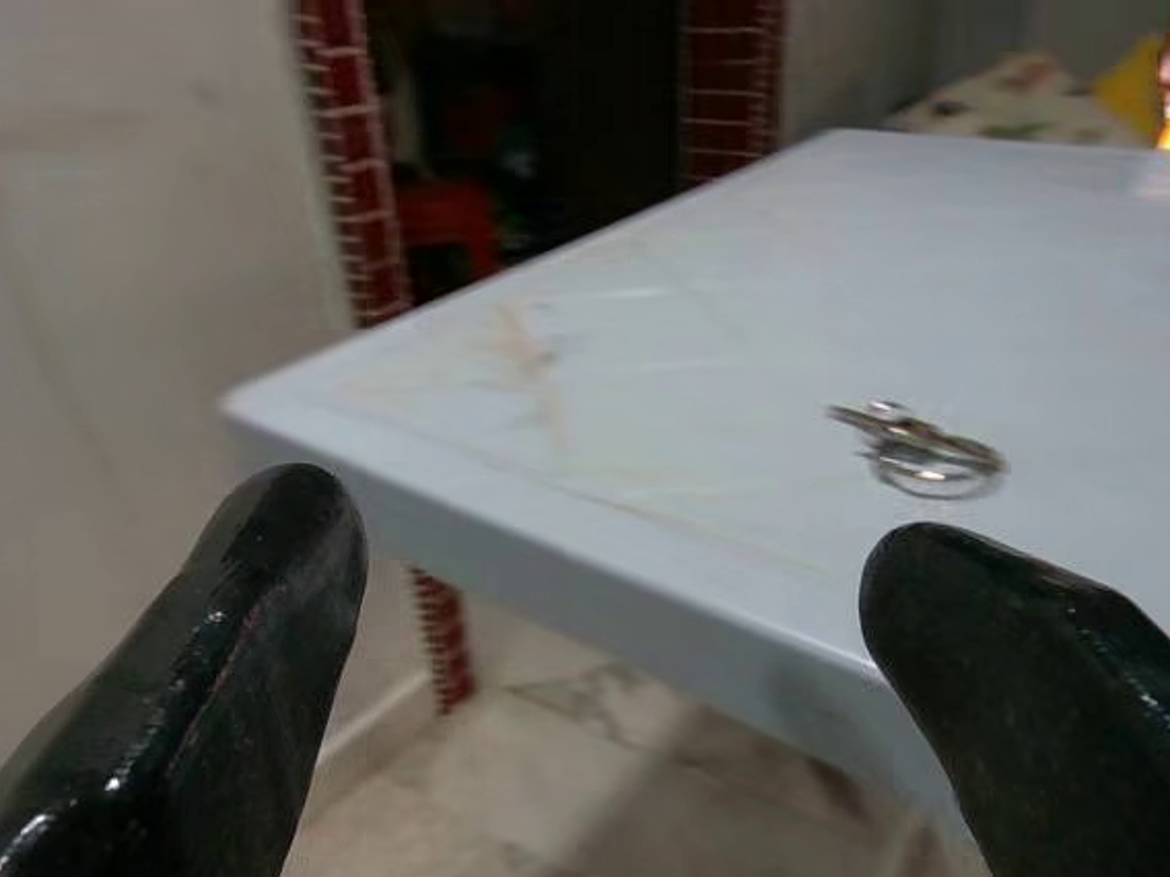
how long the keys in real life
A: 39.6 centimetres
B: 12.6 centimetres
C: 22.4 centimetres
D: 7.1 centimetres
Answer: D
